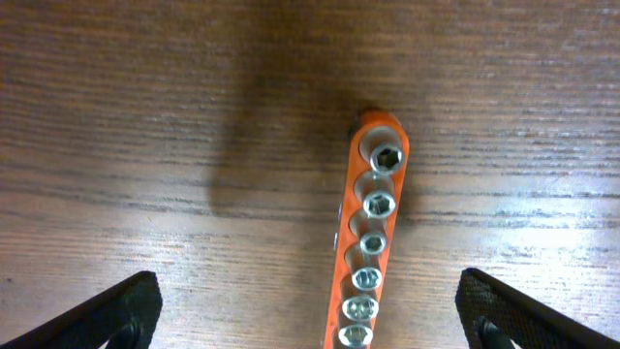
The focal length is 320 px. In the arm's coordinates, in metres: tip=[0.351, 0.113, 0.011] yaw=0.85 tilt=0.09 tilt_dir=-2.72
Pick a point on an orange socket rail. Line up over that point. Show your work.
Orange socket rail: at (380, 142)
Spot straight below the gripper: (313, 245)
Offset right in the picture ~ 0.018 m
Offset up in the picture ~ 0.045 m
Picture right, in the arm's axes = (cos(yaw), sin(yaw)) = (cos(0.85), sin(0.85)) = (0.660, 0.751)
Picture up, in the arm's axes = (-sin(yaw), cos(yaw)) = (-0.751, 0.660)
Move = offset right * picture right + offset up * picture up = 0.018 * (0.660, 0.751) + 0.045 * (-0.751, 0.660) = (-0.022, 0.043) m
Target = tip + move = (0.351, 0.113) + (-0.022, 0.043) = (0.329, 0.156) m
Length of the move = sqrt((-0.022)**2 + 0.043**2) = 0.048 m
Lined up already (within 0.02 m)? 0.048 >= 0.02, so no
